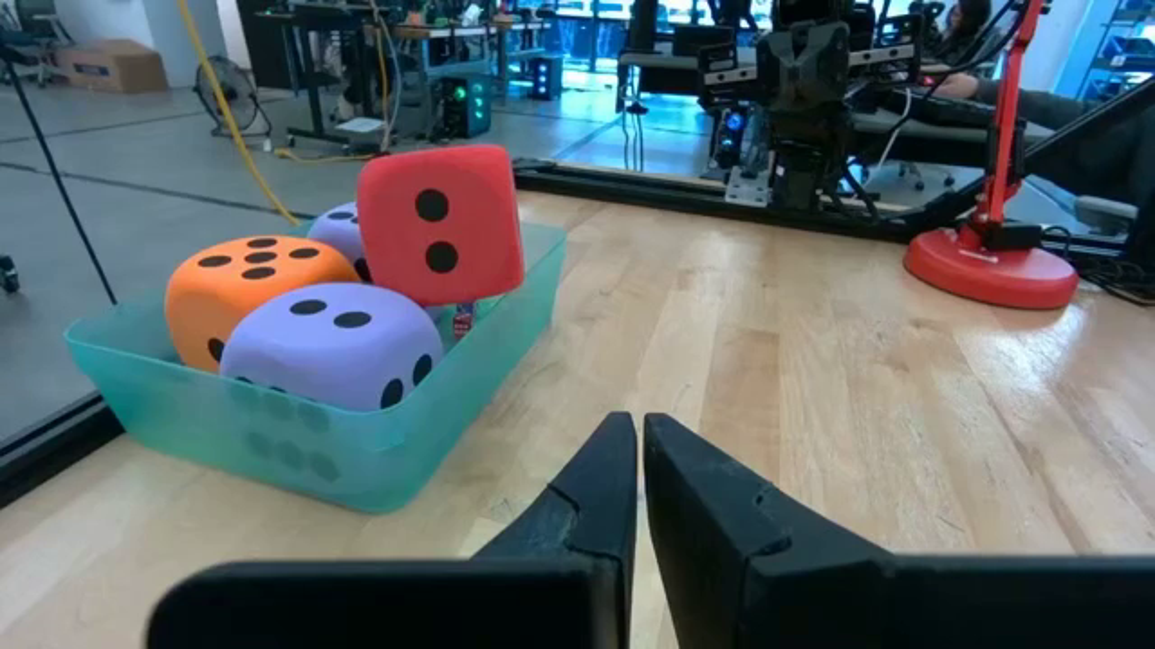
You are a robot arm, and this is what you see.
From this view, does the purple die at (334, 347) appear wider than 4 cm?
Yes
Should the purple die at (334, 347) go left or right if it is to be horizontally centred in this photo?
Right
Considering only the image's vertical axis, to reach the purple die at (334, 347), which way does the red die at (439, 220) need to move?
Down
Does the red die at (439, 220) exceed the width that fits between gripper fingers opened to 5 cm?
Yes
